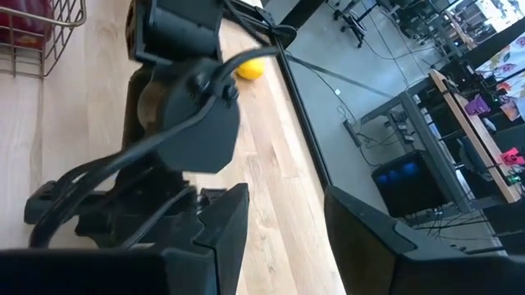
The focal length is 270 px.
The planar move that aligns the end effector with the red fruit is 30.5 cm to the left and 6.9 cm up.
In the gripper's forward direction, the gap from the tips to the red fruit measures 24.9 cm.
